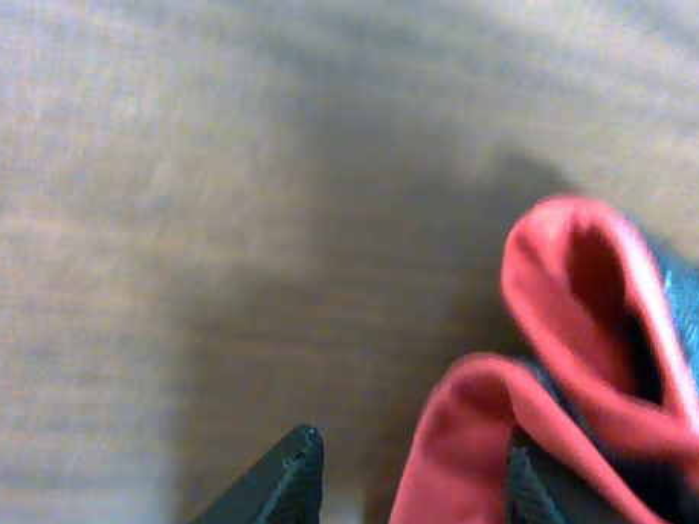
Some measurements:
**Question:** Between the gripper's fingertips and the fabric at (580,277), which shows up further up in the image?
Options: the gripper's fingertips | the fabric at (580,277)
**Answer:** the fabric at (580,277)

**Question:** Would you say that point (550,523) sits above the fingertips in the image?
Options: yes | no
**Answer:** no

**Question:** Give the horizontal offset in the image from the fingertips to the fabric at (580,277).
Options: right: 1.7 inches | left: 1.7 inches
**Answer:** right: 1.7 inches

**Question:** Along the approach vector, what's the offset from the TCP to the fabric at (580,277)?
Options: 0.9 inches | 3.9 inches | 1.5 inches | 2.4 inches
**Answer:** 1.5 inches

